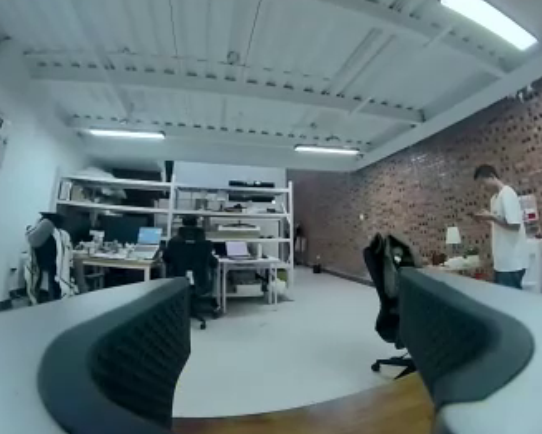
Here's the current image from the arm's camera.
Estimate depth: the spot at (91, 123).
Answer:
~3.4 metres.
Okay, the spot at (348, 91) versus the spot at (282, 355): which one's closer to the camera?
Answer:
The spot at (282, 355).
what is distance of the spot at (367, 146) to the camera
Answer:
~4.6 metres.
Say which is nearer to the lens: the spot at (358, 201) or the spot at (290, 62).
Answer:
The spot at (290, 62).
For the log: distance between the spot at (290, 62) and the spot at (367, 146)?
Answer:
~2.9 metres.
